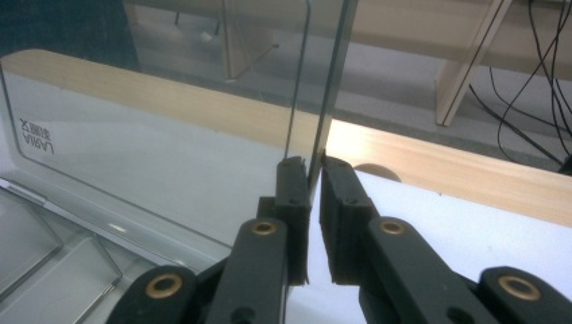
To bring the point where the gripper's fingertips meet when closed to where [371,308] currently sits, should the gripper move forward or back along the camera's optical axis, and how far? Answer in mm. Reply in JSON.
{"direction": "back", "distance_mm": 45}

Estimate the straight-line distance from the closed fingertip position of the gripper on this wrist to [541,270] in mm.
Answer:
181

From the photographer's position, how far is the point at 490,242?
199 millimetres

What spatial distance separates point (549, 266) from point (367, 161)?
0.15m

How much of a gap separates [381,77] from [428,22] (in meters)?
0.66

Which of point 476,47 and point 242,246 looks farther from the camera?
point 476,47

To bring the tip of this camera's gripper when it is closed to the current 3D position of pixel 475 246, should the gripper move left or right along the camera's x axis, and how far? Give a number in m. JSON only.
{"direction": "right", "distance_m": 0.119}

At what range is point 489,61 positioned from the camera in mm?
1252

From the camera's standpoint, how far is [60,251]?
0.18 m

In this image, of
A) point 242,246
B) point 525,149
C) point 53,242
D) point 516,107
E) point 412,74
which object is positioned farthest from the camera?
point 412,74

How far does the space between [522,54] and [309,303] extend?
146.4cm

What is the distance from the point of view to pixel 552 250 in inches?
7.73

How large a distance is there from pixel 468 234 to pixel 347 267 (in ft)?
0.55

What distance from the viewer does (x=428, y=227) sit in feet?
0.68

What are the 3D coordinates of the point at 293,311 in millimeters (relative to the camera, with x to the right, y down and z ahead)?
(4, 82, 161)

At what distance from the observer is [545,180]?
27.6 centimetres

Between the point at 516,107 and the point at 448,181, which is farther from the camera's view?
the point at 516,107

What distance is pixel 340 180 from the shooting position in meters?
0.09

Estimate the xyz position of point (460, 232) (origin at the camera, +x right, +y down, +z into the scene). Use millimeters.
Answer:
(122, 49, 203)

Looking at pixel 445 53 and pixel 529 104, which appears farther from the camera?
pixel 529 104

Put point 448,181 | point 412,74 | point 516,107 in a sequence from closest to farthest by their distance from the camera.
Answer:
point 448,181
point 516,107
point 412,74

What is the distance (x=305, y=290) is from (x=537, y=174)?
26.4cm

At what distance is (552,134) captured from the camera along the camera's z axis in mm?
1499

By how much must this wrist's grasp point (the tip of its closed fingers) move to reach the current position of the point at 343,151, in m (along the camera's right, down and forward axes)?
(0.048, -0.017, 0.180)

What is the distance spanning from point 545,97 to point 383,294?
2.33 meters

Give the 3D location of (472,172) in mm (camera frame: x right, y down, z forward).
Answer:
(180, 10, 280)

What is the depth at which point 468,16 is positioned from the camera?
3.888ft
